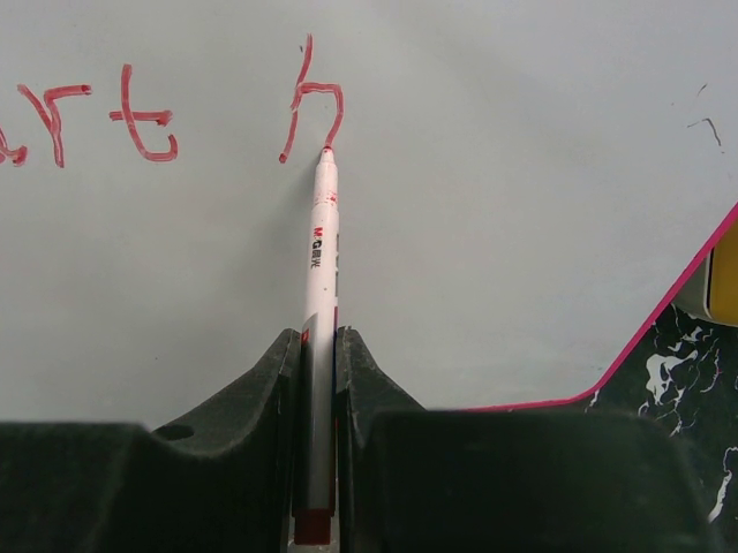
Query: In terms of distance to the camera, which is greater: pixel (158, 190) or pixel (276, 294)? Format: JSON
Result: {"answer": "pixel (276, 294)"}
Query: Can you tell how far pixel (91, 392) is from the camera in inches? Format: JSON
Result: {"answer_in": 10.1}
Query: Camera distance of pixel (315, 191) in inches? Format: JSON
Result: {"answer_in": 6.8}
Query: which is deeper pixel (337, 491) or pixel (137, 65)
Format: JSON
Result: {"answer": "pixel (137, 65)"}
Query: Pixel (91, 392) is how far from pixel (559, 504) in inches? Format: JSON
Result: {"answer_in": 11.1}
Query: Is pixel (559, 504) less than 0.6 in out from the lens? Format: JSON
Result: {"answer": false}
